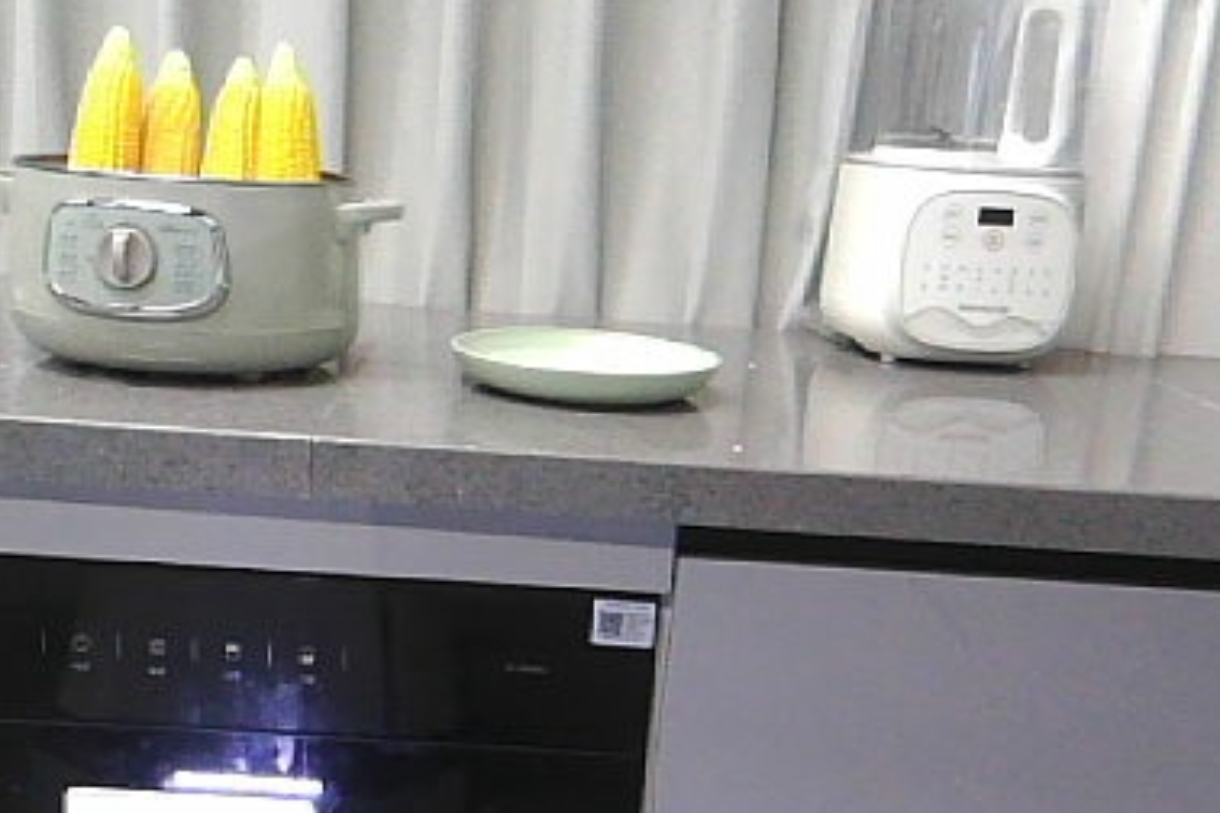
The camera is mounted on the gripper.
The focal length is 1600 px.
Operator: Is the pot at (137, 272) narrow enough to fit between gripper fingers that open to 8 centimeters? Answer yes or no.
Robot: no
Operator: If the pot at (137, 272) stays put, which way does the blender go to reach it, right or left?
Robot: left
